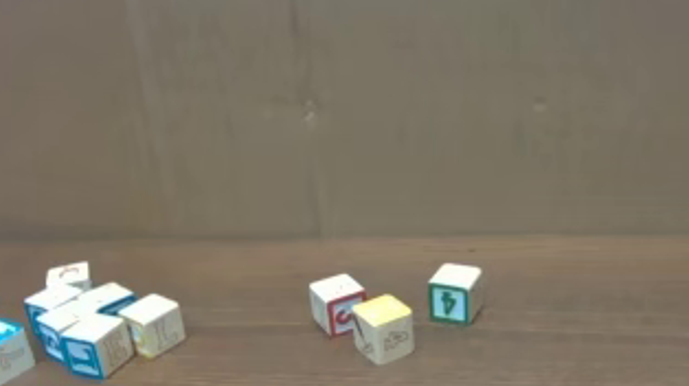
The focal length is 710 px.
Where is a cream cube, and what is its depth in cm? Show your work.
Location: (152, 314)
Opposite edges: (142, 298), (168, 349)
Size in pixels = sqrt((168 - 142)**2 + (349 - 298)**2) = 57 px
Physical size ~ 4.0 cm
Depth = focal length * physical size / size in pixels = 710 * 4.0 / 57 = 49.8 cm
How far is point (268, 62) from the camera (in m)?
0.59
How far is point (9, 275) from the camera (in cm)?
62.8
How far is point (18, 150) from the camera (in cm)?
67.4
